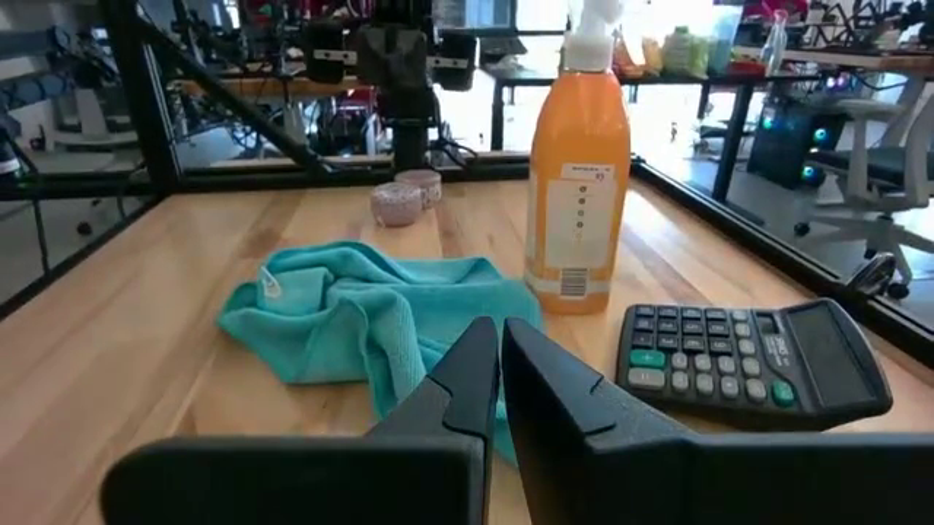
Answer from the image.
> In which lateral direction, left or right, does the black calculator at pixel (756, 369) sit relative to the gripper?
right
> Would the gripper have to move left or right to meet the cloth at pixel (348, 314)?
left
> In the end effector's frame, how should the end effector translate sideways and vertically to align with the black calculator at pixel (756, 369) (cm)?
17.3 to the right, 11.2 down
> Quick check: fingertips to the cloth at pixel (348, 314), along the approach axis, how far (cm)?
20.5
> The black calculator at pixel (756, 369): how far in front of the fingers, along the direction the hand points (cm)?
15.9
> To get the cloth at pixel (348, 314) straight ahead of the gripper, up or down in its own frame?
down
